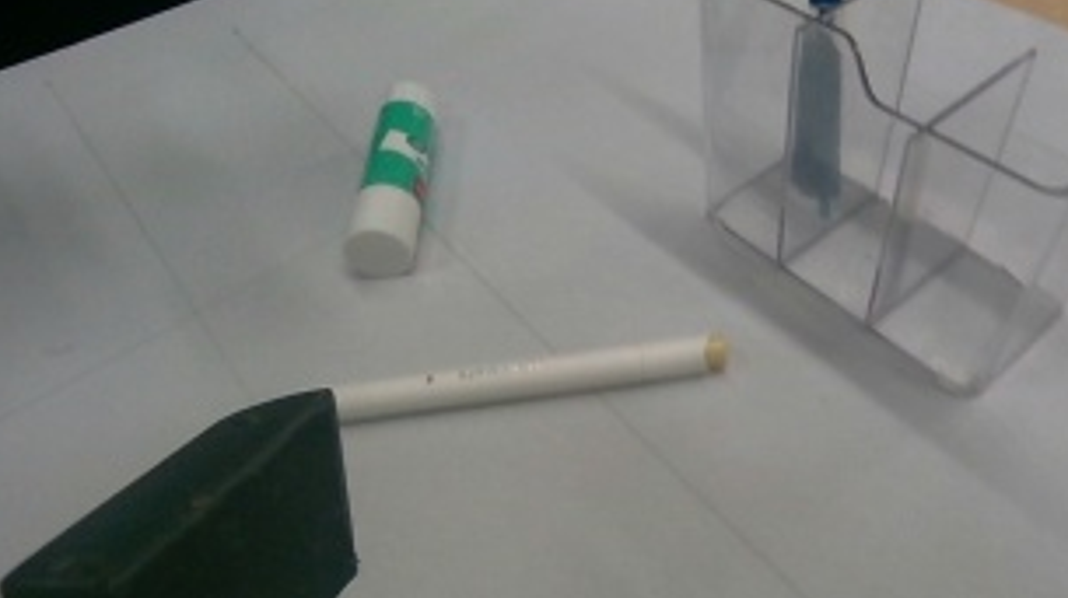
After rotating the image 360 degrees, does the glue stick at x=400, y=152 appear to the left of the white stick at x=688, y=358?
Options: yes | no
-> yes
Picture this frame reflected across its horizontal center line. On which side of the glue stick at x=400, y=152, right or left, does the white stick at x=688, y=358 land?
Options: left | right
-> right
